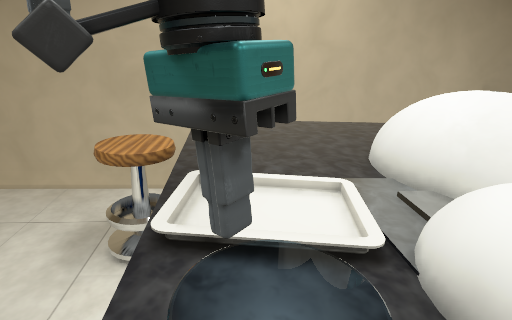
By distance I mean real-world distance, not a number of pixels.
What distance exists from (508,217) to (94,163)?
2972mm

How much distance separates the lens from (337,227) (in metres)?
0.529

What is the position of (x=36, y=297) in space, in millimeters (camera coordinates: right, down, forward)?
(-1130, 708, 1578)

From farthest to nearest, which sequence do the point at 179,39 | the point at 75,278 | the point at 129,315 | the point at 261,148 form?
the point at 75,278 → the point at 261,148 → the point at 129,315 → the point at 179,39

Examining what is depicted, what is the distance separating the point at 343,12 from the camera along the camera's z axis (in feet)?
8.315

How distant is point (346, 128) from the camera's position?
1316mm

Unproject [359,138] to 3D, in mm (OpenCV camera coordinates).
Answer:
(391, -81, 1158)

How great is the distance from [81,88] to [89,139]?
0.437m

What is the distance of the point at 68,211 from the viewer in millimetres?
2420

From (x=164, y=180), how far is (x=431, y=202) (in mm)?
2566

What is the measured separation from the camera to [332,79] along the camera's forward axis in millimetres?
2705

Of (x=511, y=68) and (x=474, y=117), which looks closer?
(x=474, y=117)

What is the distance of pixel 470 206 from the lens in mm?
401

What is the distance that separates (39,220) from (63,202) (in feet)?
0.968

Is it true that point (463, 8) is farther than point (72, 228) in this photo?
Yes

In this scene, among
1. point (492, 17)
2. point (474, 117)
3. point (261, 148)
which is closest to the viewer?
point (474, 117)

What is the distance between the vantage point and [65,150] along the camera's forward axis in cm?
269.6

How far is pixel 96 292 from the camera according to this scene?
5.334 feet

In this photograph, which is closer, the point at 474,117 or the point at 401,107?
the point at 474,117

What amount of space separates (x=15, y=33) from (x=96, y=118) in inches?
111.01

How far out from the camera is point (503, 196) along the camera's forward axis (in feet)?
1.252

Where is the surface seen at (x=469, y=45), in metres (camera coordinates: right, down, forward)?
(1.894, -1.016, 2.717)

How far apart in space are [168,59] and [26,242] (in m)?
2.413
